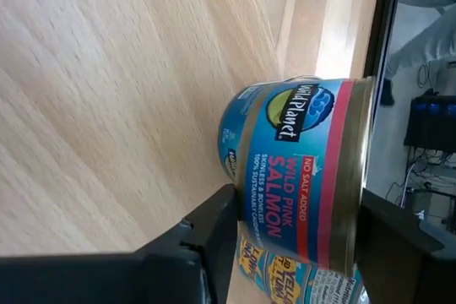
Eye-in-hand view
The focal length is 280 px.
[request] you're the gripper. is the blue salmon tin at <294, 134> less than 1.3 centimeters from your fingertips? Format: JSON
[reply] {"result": false}
